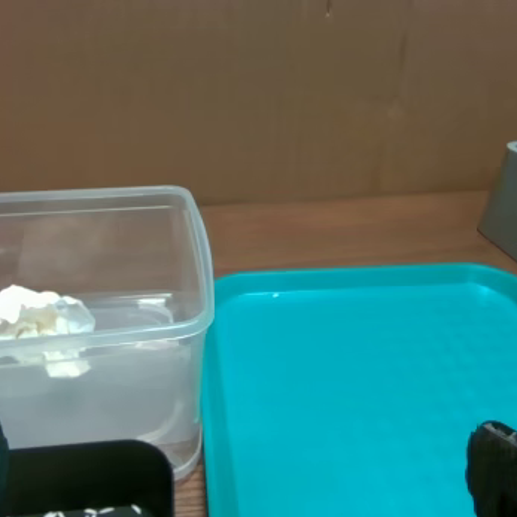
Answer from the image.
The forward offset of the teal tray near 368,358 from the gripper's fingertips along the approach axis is 23 cm.
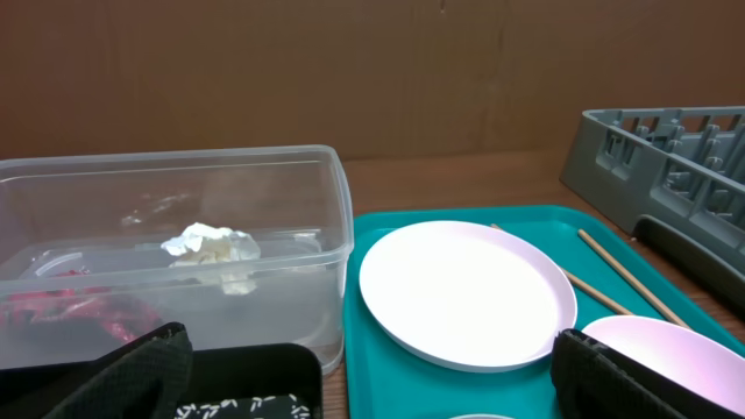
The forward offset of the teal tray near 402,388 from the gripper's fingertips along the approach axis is 11 cm.
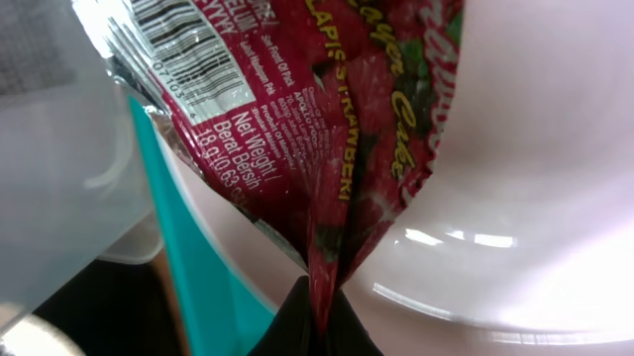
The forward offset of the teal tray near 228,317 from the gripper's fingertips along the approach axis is 3 cm.
